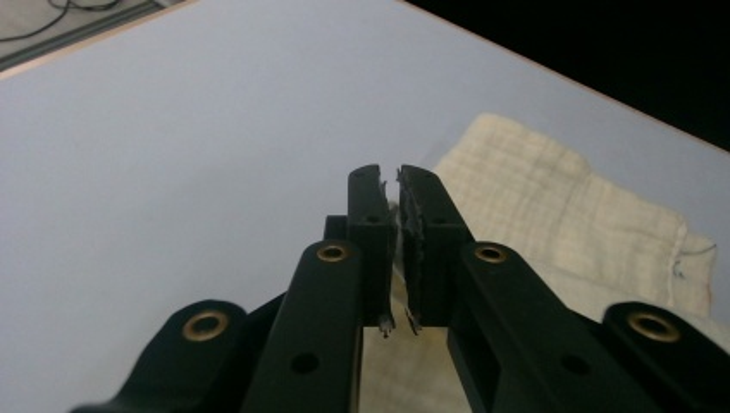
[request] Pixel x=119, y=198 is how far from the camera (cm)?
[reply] 18.9 centimetres
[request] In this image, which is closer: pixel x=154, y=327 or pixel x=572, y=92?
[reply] pixel x=154, y=327
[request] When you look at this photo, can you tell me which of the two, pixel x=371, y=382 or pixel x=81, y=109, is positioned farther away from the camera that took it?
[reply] pixel x=81, y=109
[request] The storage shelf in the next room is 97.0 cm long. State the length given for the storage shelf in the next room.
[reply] 97.0 cm
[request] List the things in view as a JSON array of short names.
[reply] ["black gripper", "cream cloth", "table", "dark cable"]
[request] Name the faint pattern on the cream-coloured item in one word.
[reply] Checked
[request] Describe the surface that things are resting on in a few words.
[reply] A pale bluish-grey tabletop
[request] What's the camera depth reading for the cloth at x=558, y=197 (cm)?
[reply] 21.2 centimetres
